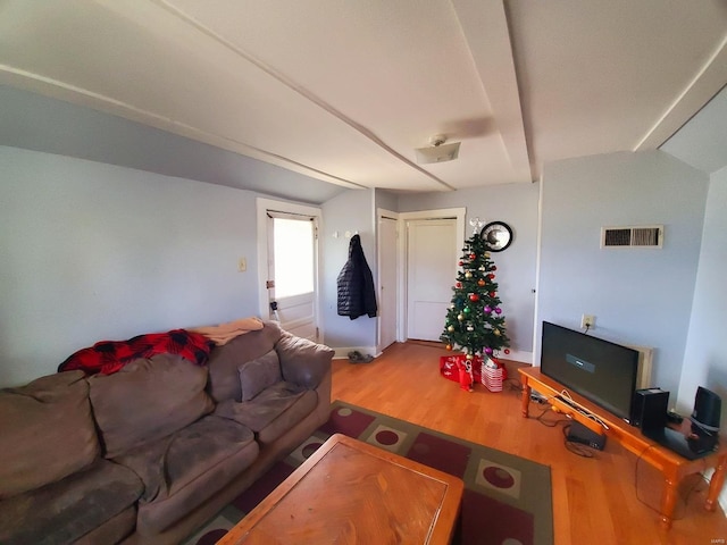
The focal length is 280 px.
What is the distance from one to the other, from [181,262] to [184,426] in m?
1.23

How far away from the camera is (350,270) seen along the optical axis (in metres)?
3.49

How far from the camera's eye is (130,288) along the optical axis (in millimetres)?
1990

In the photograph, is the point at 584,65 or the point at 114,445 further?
the point at 114,445

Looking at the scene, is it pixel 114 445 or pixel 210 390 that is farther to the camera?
pixel 210 390

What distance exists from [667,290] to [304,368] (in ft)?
9.40

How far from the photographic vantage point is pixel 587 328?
2.44m

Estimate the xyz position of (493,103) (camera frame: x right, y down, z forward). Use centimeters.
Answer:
(68, -88, 147)

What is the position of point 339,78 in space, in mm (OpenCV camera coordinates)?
(-109, -867, 1261)

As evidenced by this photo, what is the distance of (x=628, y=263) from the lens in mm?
2266

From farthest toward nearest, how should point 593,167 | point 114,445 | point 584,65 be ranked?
point 593,167 > point 114,445 > point 584,65

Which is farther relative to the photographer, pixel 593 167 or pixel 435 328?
pixel 435 328

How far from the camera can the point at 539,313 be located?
2.63 metres

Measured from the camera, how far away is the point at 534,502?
1.60 m

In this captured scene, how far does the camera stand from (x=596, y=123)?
1.75m

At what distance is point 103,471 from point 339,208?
3.08m

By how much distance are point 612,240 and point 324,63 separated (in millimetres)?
2556

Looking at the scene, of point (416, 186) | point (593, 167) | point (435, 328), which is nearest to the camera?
point (593, 167)

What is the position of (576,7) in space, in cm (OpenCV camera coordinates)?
(68, -85, 90)

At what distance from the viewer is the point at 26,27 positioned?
3.07ft

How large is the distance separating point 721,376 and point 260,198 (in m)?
3.70

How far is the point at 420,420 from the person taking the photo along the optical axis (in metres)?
2.38

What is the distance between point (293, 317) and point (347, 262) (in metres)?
0.93
